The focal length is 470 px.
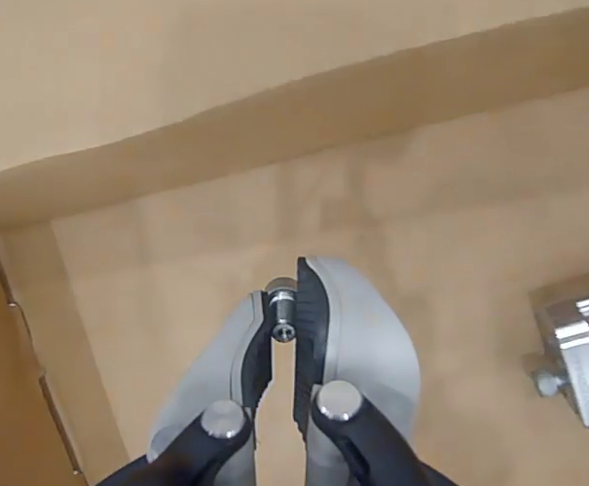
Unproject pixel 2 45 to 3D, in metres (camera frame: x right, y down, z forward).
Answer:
(-0.084, -0.058, 0.134)

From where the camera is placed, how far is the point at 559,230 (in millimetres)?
163

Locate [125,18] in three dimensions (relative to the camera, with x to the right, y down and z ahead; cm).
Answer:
(-4.3, -5.8, 12.3)

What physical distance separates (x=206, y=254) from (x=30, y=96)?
0.09 m

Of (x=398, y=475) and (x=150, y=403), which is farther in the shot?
(x=150, y=403)

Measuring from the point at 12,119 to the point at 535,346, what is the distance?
0.19 meters

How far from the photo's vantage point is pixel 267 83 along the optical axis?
0.363ft

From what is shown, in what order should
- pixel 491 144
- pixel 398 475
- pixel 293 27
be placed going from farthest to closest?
pixel 491 144, pixel 293 27, pixel 398 475

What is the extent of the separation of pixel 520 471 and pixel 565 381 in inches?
2.00

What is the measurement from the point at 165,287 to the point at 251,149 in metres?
0.07

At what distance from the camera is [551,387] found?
0.520ft

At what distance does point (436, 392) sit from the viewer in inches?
7.10

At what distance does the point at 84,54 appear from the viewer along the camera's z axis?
0.411ft

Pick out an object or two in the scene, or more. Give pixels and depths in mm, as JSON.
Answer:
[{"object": "silver bracket", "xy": [580, 355], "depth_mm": 147}, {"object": "small metal stud", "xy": [280, 308], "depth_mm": 121}]

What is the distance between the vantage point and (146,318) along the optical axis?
0.20 m

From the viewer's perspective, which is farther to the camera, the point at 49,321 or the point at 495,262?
the point at 49,321

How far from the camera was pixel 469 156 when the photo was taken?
0.17 meters

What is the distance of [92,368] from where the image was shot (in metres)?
0.21
